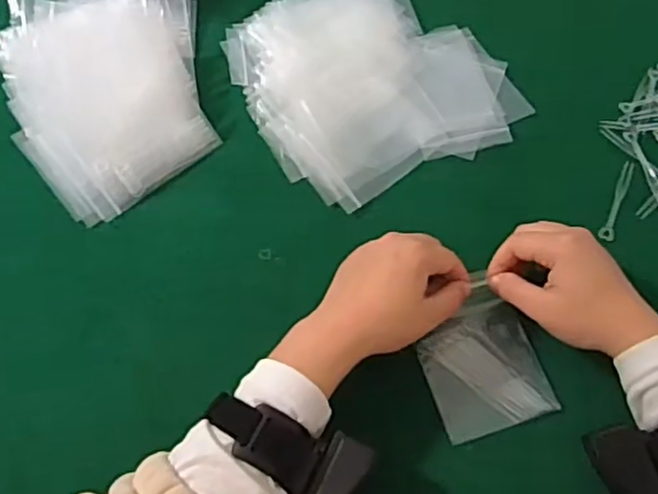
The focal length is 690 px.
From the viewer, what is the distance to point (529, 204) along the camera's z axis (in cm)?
56.4

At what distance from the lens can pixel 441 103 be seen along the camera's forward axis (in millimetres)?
618

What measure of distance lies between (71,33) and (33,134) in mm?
108

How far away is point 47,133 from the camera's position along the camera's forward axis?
553mm

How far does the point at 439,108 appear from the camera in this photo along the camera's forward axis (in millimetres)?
614

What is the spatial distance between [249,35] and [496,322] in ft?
1.157

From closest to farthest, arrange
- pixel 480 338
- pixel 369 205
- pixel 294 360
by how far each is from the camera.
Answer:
pixel 294 360 < pixel 480 338 < pixel 369 205

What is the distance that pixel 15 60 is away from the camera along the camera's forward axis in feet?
1.953

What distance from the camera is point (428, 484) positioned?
451 millimetres

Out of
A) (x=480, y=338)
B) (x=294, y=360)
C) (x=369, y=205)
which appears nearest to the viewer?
(x=294, y=360)

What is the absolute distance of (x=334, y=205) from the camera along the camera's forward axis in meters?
0.564

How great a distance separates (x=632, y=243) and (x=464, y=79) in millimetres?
213

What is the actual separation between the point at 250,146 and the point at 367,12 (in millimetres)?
190

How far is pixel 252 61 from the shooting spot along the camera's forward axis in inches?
24.93

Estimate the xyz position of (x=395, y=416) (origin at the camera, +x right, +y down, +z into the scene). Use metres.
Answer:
(0.046, 0.117, 0.471)

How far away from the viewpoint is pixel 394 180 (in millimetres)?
577

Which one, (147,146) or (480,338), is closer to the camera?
(480,338)

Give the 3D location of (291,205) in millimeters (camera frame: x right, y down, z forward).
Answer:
(-31, -34, 567)

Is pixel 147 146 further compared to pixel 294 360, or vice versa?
pixel 147 146

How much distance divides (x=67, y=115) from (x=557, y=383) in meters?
0.432

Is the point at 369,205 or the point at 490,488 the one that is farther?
the point at 369,205

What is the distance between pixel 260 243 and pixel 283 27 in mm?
221

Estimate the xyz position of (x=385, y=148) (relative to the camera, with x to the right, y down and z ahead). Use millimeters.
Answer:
(49, -85, 589)
